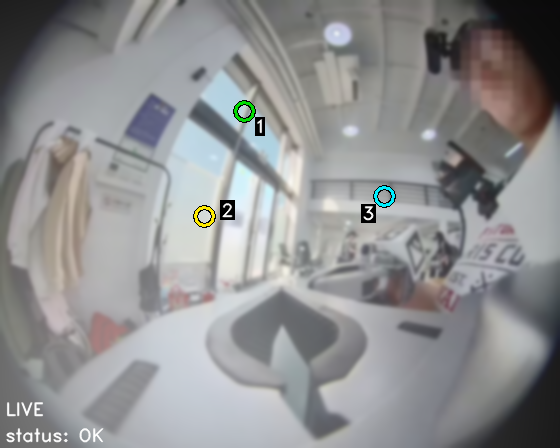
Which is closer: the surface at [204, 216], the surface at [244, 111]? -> surface at [204, 216]
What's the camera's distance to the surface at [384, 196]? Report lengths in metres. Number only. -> 4.10
